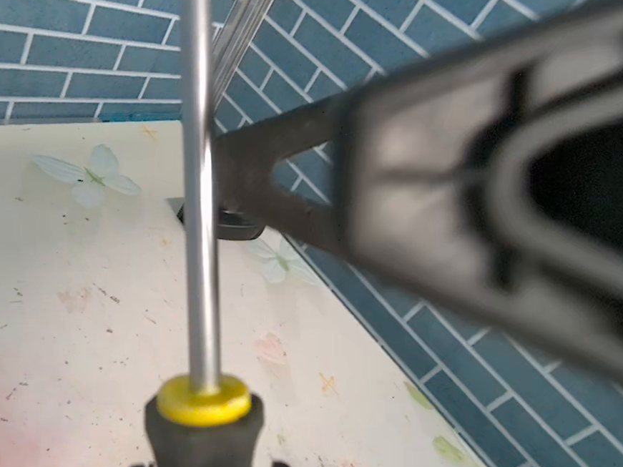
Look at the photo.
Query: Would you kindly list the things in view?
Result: A screwdriver, a dark gripper-like part, a small dark object, a pale floral surface and blue brick-patterned walls are in view.
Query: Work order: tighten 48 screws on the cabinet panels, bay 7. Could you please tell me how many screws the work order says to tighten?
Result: The work order says to tighten 48 screws.
Query: Give me the range from the camera to the screwdriver @ (200, 184). Give it in inches. Answer in a sentence.
Result: Along the camera's viewing axis, the screwdriver @ (200, 184) is 3.2 inches out.
Query: Guess how far the spot at pixel (234, 79) is from the lens. Give it in inches. Answer in a sentence.
Result: The camera sees the spot at pixel (234, 79) at a depth of 26.4 inches.
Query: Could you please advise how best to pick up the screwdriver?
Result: Grip it firmly by the handle.
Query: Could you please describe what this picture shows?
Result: A screwdriver with a metal shaft and a black and yellow handle is seen close up beside a blurry dark gripper-like part, over a pale floral surface next to blue brick-patterned walls.
Query: Please report how much more distance separates the camera from the spot at pixel (96, 263) than from the spot at pixel (29, 413). Give it in inches. Answer in a sentence.
Result: The range offset of the spot at pixel (96, 263) beyond the spot at pixel (29, 413) is 4.4 inches.
